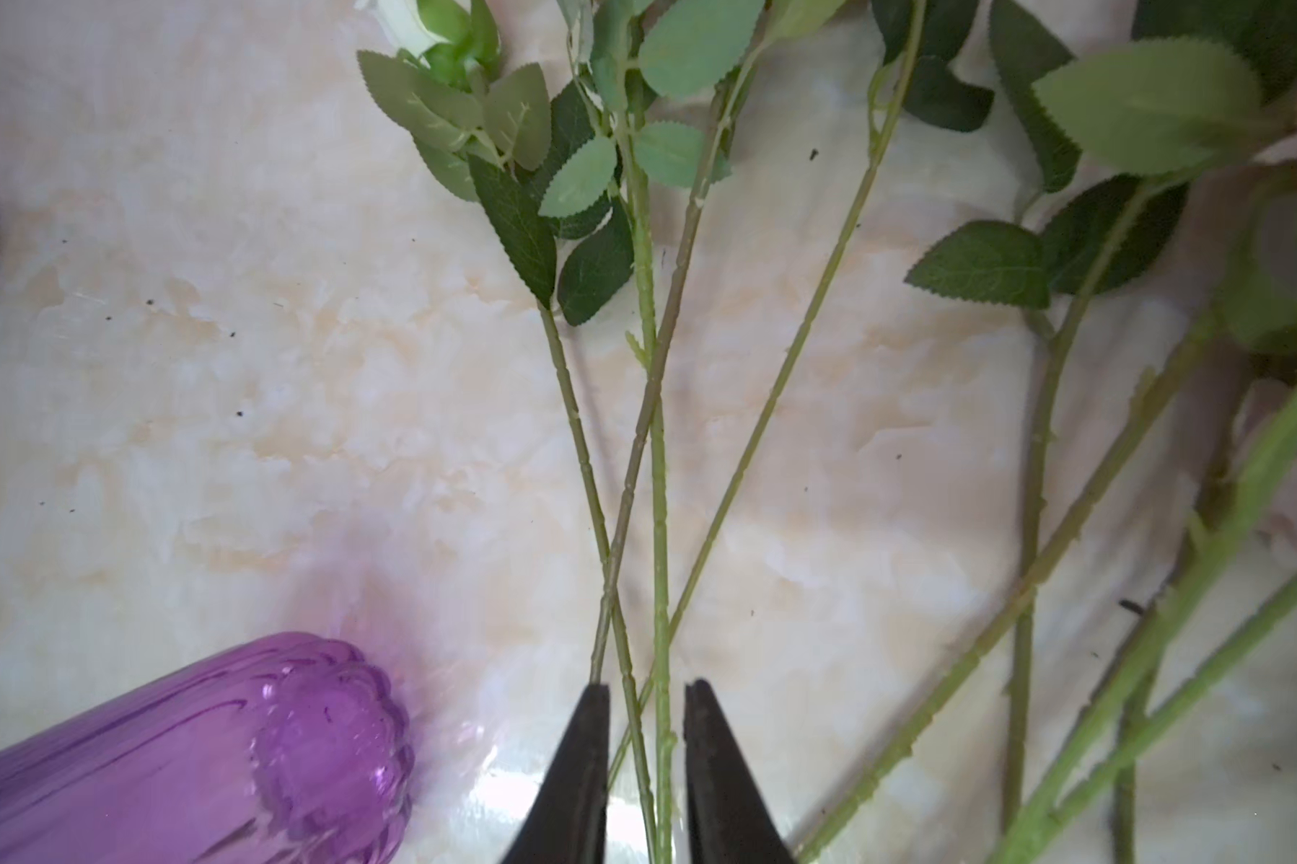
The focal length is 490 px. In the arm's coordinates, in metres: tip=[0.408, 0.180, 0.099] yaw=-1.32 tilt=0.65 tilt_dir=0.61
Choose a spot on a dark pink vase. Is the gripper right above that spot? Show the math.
Dark pink vase: at (251, 760)
Going straight down, the gripper lands at: (700, 614)
Gap right in the image ≈ -0.127 m
Gap up in the image ≈ -0.033 m
Image right, in the arm's axes = (cos(yaw), sin(yaw)) = (cos(-1.32), sin(-1.32)) = (0.248, -0.969)
Image up, in the arm's axes = (-sin(yaw), cos(yaw)) = (0.969, 0.248)
Move = gap right × image right + gap up × image up = -0.127 × (0.248, -0.969) + (-0.033) × (0.969, 0.248) = (-0.063, 0.115) m
Target = tip + move = (0.408, 0.180) + (-0.063, 0.115) = (0.345, 0.295) m
Distance to move = √((-0.063)² + 0.115²) = 0.131 m
Lined up (within 0.02 m)? 0.131 ≥ 0.02, so no
